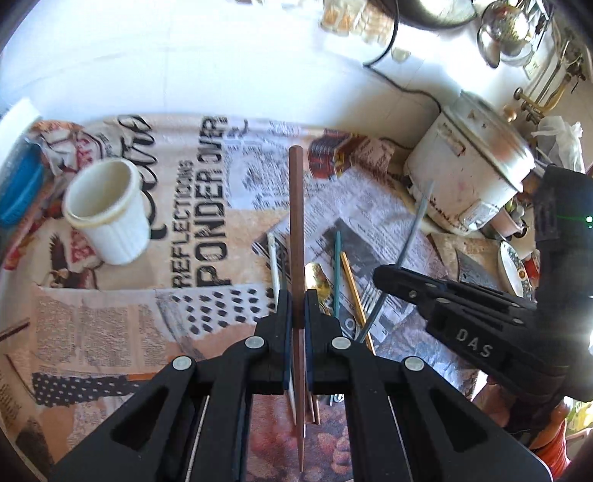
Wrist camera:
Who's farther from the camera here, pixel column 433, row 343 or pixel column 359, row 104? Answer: Pixel column 359, row 104 is farther.
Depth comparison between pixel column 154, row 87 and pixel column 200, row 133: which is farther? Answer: Pixel column 200, row 133.
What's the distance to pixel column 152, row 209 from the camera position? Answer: Its depth is about 27.3 cm.
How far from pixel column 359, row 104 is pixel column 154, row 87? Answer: About 37.1 cm, straight-line.
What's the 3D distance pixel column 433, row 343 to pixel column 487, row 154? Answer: Straight line: 33.0 cm.
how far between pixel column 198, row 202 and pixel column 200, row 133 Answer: roughly 13.7 cm
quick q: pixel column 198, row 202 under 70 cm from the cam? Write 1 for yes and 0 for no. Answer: 1
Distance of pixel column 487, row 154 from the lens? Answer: Depth: 28.8 cm.
